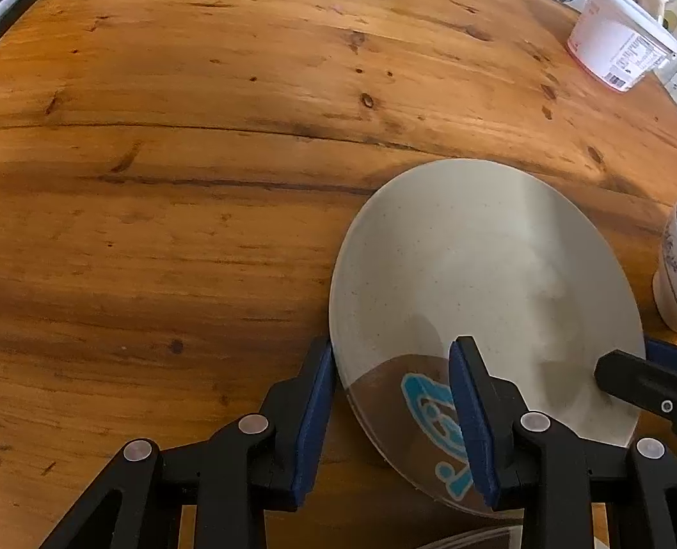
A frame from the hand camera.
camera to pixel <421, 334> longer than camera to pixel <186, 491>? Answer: Yep.
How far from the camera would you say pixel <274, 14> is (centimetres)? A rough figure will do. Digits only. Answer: 22
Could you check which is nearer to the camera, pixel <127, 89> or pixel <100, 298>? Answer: pixel <100, 298>
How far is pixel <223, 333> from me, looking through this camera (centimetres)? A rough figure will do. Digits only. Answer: 13
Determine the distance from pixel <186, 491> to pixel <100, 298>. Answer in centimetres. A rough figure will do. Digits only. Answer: 9
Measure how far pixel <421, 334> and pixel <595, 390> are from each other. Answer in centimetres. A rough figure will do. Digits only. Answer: 9
